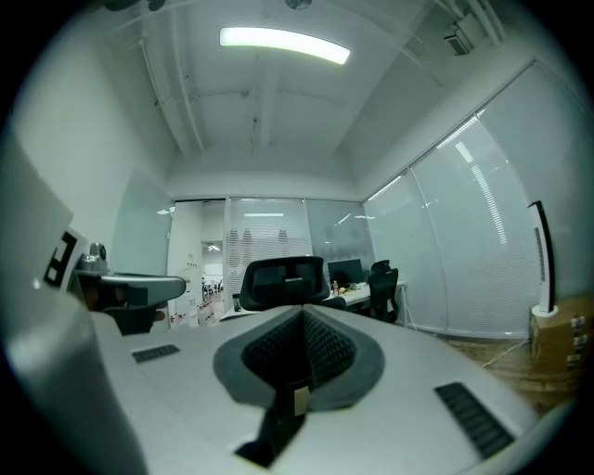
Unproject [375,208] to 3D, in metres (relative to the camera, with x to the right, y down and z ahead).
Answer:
(1.478, -0.549, 2.465)

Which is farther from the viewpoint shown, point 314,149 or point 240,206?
point 314,149

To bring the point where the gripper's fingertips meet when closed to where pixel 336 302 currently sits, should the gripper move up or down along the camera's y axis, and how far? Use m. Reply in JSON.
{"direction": "down", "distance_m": 0.234}

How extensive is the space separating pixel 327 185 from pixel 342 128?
139.3 cm

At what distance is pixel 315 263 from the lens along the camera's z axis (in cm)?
52.5

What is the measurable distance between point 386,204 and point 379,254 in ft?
3.041

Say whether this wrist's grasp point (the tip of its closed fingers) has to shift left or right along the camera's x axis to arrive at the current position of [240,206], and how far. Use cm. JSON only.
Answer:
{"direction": "left", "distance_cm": 93.9}

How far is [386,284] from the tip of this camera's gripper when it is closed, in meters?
1.932

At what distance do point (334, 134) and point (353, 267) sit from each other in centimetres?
284.7

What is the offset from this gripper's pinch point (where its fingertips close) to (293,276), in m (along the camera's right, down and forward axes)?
(-0.009, 0.082, 0.354)

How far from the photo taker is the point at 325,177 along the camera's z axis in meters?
2.744

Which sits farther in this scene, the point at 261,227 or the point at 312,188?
the point at 312,188

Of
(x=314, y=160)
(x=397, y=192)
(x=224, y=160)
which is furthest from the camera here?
(x=314, y=160)

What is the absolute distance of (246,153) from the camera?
2.467m

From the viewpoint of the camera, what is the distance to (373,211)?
8.247 feet

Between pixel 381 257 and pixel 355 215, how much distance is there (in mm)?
956

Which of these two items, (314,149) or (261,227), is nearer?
(261,227)

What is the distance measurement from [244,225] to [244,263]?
58.0 cm

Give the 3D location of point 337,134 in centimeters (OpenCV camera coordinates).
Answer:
(87.4, -231.2, 267.2)

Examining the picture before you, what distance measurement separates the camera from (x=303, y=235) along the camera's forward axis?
2307 millimetres

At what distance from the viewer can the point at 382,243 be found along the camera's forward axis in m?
2.309

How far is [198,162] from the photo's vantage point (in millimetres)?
2167

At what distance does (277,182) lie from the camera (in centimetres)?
243.4

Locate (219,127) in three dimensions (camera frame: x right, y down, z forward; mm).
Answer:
(-1529, -2121, 2089)

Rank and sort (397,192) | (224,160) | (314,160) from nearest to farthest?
1. (397,192)
2. (224,160)
3. (314,160)

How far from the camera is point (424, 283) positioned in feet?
4.970

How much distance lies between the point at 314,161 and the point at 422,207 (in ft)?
7.305
